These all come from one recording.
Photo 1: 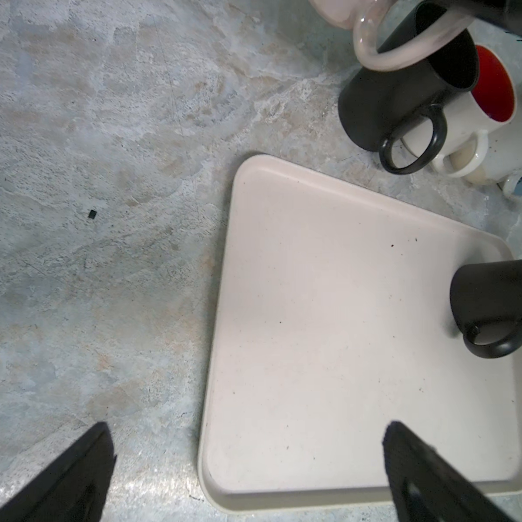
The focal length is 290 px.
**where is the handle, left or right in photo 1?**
right

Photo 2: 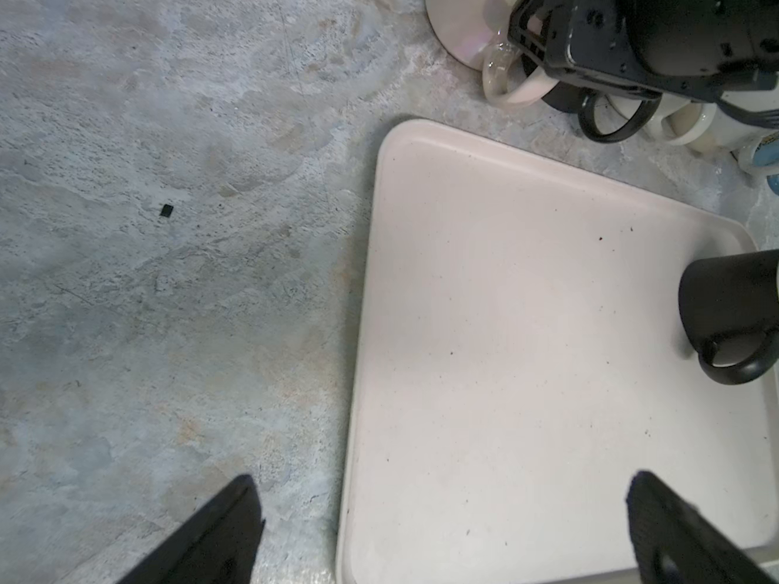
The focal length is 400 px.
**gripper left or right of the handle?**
left

